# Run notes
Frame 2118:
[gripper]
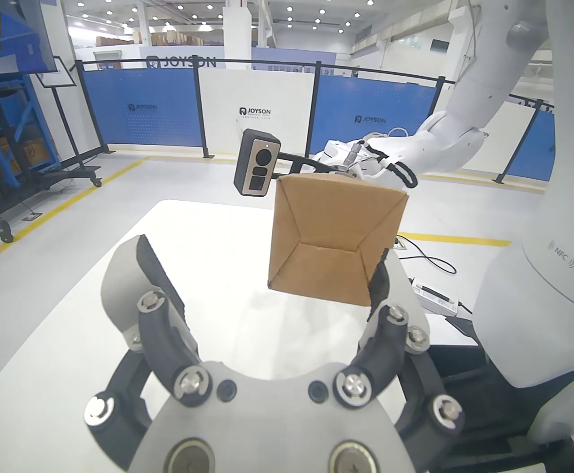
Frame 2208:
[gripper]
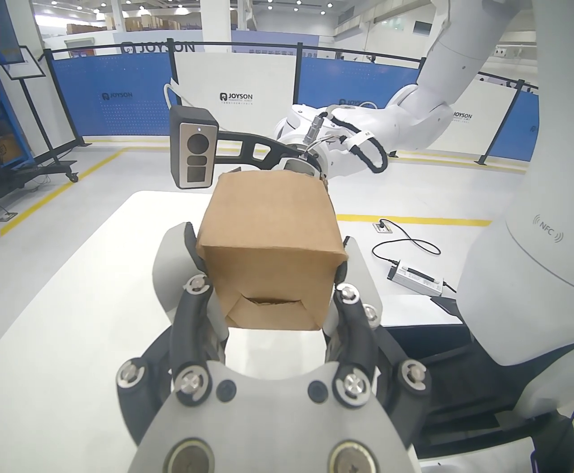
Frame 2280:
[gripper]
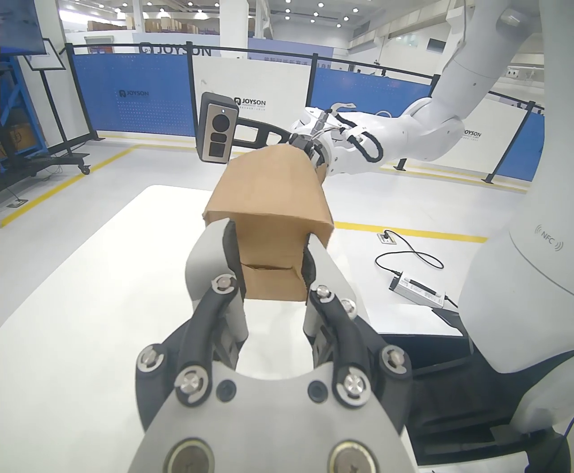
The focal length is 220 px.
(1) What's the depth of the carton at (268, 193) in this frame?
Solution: Roughly 0.13 meters
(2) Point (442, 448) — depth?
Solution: Roughly 0.50 meters
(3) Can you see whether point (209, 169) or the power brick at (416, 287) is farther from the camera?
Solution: Point (209, 169)
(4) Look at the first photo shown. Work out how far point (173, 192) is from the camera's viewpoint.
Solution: Roughly 2.15 meters
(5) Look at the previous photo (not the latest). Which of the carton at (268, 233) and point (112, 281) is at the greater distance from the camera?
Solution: Point (112, 281)
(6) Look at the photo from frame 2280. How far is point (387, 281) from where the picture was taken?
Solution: Roughly 1.31 meters
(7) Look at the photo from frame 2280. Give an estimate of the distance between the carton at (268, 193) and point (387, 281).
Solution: Roughly 1.40 meters
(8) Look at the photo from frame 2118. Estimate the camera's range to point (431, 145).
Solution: Roughly 0.35 meters
